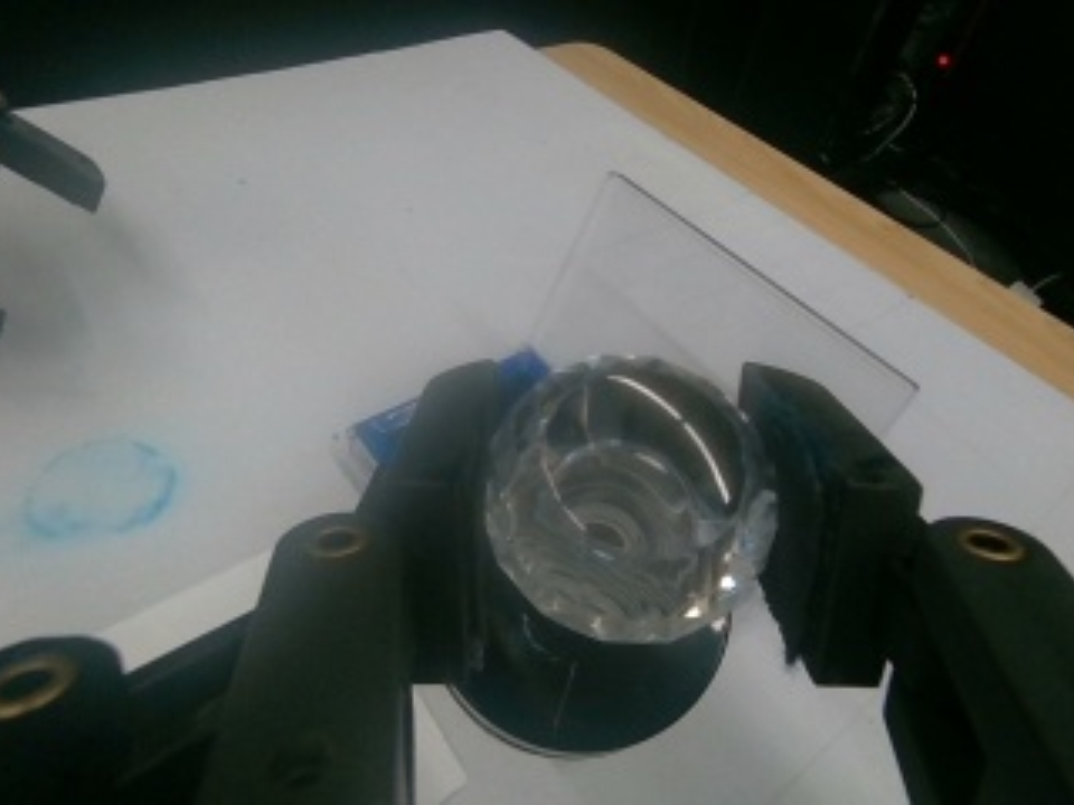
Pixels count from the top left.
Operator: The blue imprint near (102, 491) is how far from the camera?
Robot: 10.2 inches
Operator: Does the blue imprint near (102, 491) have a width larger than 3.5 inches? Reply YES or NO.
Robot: NO
